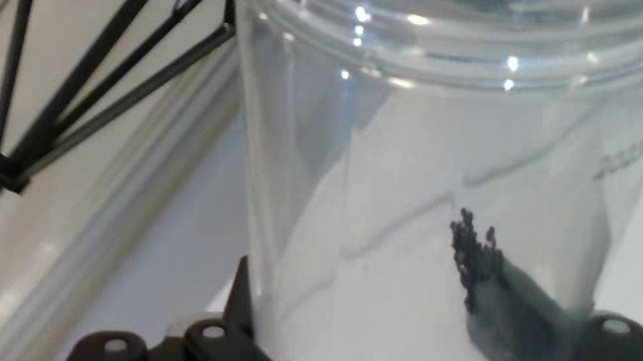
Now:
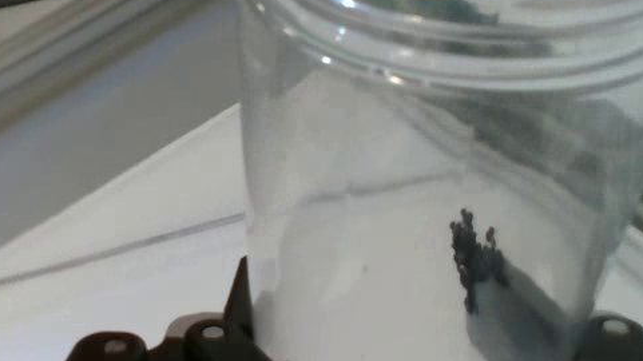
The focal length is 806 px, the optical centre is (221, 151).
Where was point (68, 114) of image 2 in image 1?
[205, 188]
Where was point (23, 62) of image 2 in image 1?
[150, 156]
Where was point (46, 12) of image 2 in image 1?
[154, 103]
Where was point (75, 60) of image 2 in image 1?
[194, 137]
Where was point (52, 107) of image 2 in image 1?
[190, 187]
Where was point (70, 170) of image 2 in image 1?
[224, 241]
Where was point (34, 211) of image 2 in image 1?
[206, 291]
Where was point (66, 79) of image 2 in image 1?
[192, 157]
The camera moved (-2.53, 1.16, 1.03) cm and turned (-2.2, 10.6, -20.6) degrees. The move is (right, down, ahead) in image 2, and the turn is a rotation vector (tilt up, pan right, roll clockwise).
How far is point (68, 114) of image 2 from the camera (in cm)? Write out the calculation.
Match in image 1: (205, 188)
Lens distortion: small
Without the rotation = (205, 188) rotated by (2.2, -10.6, 20.6) degrees = (50, 123)
Shift in x = 50 - 68 = -18 px
Pixels from centre = 50 - 221 = -171 px
Depth = (focal length · move right - pixels from centre · move ahead) / shift = (806 · (-2.53) - (-171) · 1.03) / (-18) = (-2039.18 - (-176.13)) / (-18) = -1863.05 / (-18) = 103.5 cm
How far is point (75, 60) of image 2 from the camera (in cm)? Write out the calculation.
Match in image 1: (194, 137)
Lens distortion: small
Without the rotation = (194, 137) rotated by (2.2, -10.6, 20.6) degrees = (58, 70)
Shift in x = 58 - 75 = -17 px
Pixels from centre = 58 - 221 = -163 px
Depth = (focal length · move right - pixels from centre · move ahead) / shift = (806 · (-2.53) - (-163) · 1.03) / (-17) = (-2039.18 - (-167.89)) / (-17) = -1871.29 / (-17) = 110.1 cm
